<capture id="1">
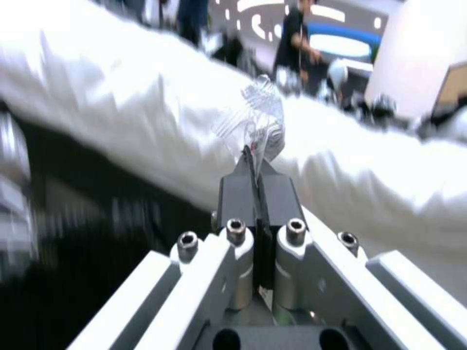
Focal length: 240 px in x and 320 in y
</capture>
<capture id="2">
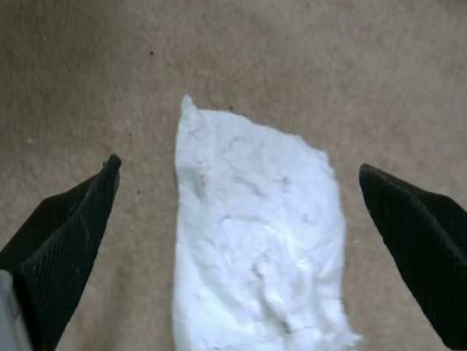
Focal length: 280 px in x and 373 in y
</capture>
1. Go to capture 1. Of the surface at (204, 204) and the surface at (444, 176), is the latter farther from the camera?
No.
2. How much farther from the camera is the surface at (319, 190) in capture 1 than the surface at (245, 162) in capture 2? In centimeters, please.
22.4
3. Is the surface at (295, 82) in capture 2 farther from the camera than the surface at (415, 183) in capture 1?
No.
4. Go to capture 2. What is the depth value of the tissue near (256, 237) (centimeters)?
17.8
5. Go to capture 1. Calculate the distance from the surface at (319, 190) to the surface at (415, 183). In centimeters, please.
15.2
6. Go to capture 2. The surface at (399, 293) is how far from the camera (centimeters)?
19.7
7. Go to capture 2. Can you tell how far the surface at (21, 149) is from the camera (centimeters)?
16.9
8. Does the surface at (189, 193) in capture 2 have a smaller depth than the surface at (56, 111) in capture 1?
Yes.
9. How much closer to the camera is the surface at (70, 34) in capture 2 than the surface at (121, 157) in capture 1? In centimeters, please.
35.4
